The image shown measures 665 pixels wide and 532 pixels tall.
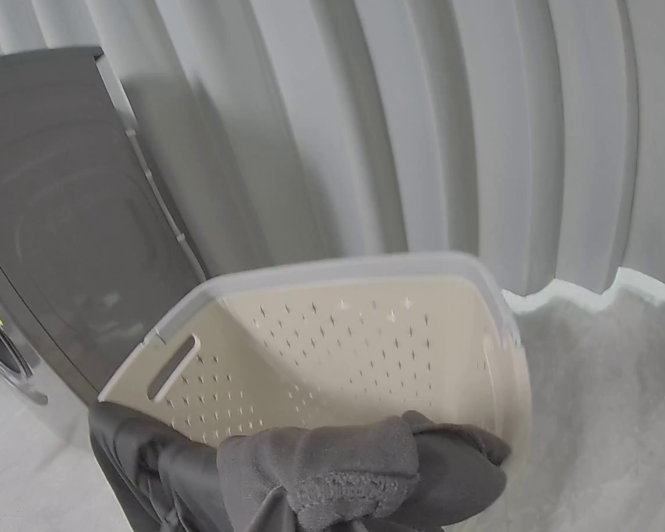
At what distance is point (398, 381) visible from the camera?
41.8cm

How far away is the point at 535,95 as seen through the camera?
518 mm

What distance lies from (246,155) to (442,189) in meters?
0.430

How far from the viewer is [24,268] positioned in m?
0.307

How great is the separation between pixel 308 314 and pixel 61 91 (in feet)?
1.925

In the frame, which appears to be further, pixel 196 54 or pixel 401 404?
pixel 196 54

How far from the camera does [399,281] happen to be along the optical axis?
13.70 inches

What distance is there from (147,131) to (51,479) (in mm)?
996

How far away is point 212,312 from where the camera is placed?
16.39 inches

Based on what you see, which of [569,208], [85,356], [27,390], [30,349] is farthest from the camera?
[569,208]

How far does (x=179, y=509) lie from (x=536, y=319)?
2.631ft

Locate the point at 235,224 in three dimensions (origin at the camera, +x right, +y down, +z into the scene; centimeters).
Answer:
(-26.0, -11.8, 80.7)

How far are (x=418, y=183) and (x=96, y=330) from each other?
693 millimetres

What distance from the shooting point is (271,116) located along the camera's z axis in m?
0.673

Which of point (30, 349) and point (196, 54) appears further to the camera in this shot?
point (196, 54)

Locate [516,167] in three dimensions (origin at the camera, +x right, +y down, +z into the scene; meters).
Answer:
(0.388, -0.220, 0.602)

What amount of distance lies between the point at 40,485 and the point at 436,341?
110.6 cm

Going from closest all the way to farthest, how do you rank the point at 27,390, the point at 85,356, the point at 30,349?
the point at 30,349
the point at 85,356
the point at 27,390

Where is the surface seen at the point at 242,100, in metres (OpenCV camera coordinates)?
(-0.188, -0.372, 0.630)

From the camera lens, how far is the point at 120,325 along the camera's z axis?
0.452 meters

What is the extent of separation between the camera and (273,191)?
71.9 centimetres

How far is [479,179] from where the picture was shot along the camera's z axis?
67.2cm

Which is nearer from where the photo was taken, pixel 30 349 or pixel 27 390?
pixel 30 349
